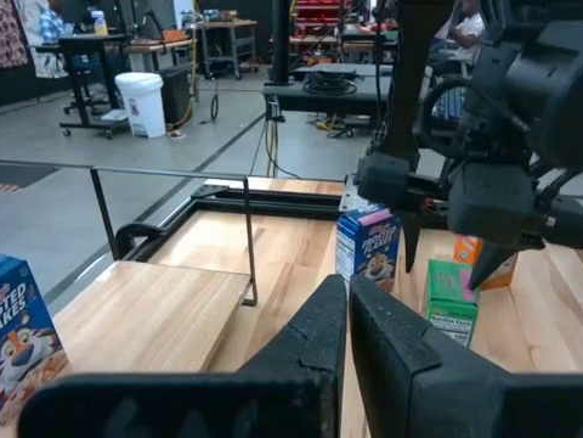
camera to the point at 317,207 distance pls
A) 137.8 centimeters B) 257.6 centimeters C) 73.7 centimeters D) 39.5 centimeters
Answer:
C
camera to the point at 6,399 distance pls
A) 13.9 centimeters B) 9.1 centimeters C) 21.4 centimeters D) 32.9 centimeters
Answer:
D
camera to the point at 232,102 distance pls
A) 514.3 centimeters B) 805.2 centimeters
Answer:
A
